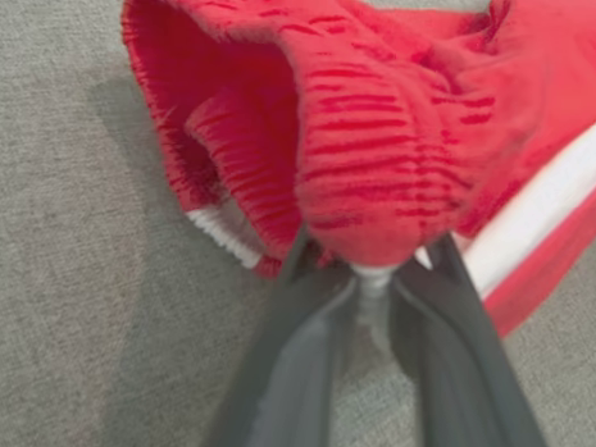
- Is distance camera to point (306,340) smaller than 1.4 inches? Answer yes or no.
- no
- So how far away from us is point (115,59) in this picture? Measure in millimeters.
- 195 millimeters
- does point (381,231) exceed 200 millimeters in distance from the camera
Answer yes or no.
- no
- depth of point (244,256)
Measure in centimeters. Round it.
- 18 centimeters
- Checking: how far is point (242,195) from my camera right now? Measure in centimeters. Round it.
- 16 centimeters
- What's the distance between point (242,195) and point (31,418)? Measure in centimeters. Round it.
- 7 centimeters
